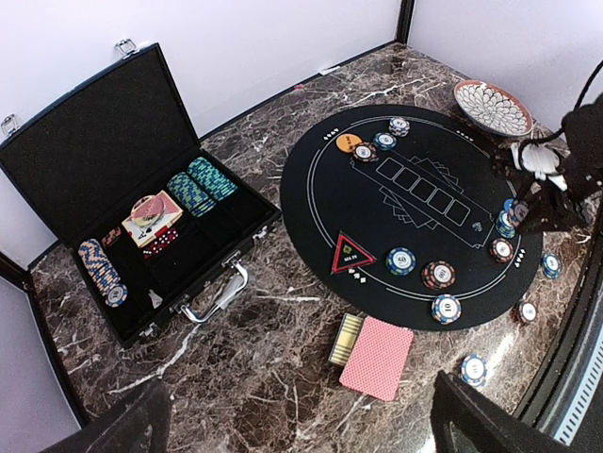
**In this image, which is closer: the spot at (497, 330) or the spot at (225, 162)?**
I'd say the spot at (497, 330).

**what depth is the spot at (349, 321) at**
The depth is 15.4 in.

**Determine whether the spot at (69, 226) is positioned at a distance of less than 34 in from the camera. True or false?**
True

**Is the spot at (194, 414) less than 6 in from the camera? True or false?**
False

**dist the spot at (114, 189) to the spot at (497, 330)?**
roughly 24.8 in

